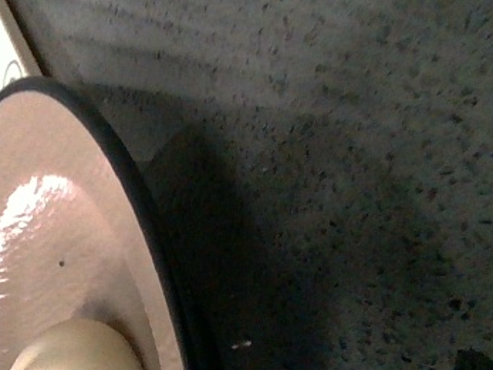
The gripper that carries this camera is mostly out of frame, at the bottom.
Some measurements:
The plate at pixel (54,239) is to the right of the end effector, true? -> no
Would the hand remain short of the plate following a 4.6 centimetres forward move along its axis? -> yes
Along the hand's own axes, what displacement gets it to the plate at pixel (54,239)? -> left by 5.1 centimetres, down by 4.0 centimetres, forward by 11.4 centimetres
